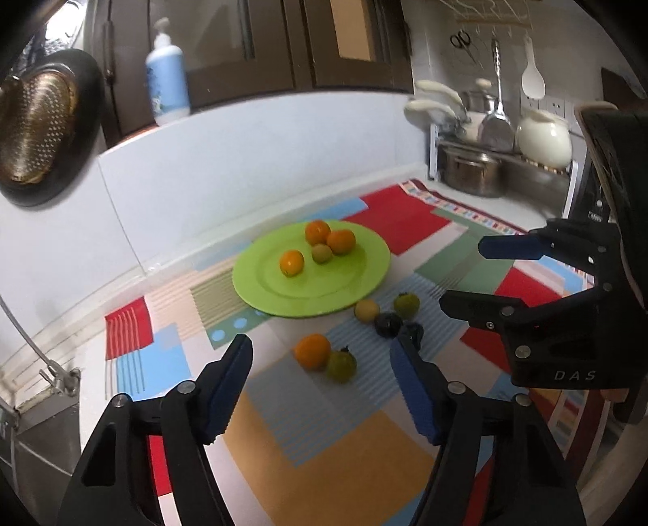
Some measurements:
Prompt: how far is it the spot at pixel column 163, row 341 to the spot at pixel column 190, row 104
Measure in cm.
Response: 37.1

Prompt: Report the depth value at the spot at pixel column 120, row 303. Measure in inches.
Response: 11.7

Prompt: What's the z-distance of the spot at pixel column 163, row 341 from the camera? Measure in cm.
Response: 26.6

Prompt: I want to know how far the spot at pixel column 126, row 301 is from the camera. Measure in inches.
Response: 12.0

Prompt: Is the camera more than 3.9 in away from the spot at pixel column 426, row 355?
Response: Yes

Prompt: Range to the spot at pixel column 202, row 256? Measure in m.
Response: 0.364

